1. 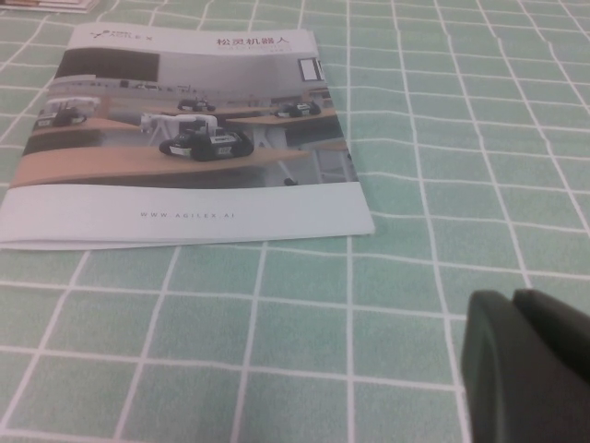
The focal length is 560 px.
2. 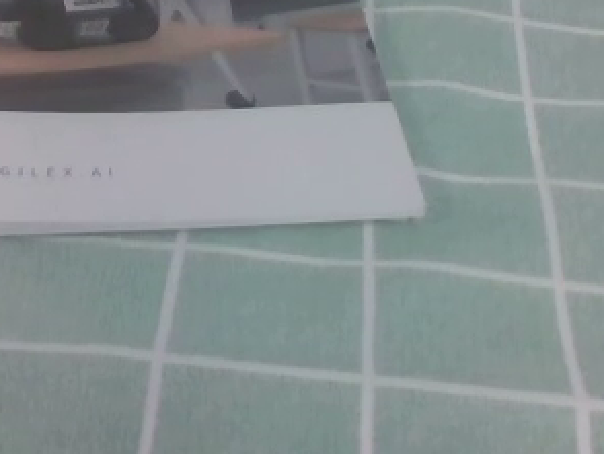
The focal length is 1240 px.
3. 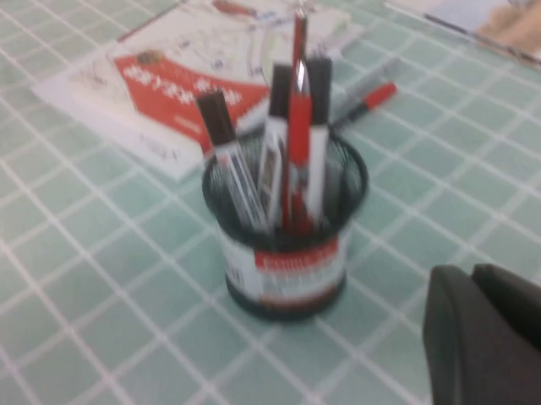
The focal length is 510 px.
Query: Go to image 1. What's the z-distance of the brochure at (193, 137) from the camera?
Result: About 38.2 cm
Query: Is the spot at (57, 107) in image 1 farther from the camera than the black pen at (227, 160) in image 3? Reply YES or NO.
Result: YES
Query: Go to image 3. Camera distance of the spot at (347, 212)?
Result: About 27.8 cm
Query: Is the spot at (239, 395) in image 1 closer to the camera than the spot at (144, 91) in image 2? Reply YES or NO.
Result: YES
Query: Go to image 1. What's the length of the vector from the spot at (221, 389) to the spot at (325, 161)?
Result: About 17.6 cm
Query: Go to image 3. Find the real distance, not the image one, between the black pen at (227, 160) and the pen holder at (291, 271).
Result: About 7.0 cm
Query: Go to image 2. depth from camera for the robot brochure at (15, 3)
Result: About 37.5 cm
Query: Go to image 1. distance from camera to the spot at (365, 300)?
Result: About 28.3 cm
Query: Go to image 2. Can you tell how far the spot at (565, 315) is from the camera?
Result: About 30.3 cm
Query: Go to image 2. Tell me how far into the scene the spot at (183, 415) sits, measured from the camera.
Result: About 27.2 cm
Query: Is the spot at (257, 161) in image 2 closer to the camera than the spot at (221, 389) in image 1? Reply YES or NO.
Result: NO
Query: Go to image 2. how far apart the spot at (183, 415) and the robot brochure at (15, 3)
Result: About 16.3 cm
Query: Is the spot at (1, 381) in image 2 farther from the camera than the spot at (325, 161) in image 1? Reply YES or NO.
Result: NO
